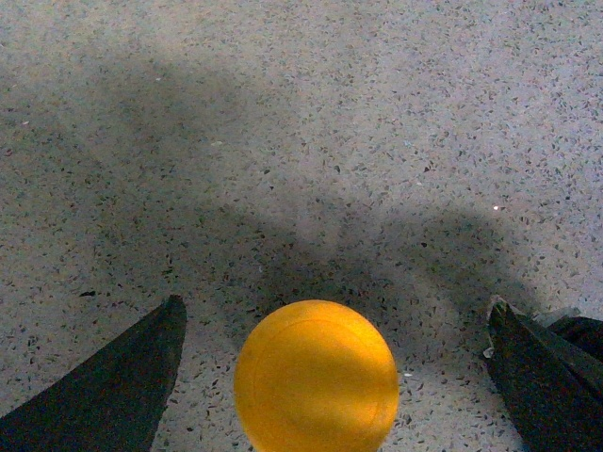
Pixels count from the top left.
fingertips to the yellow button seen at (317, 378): 2.4 cm
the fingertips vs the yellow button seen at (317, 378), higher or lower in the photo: higher
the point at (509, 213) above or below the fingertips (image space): above
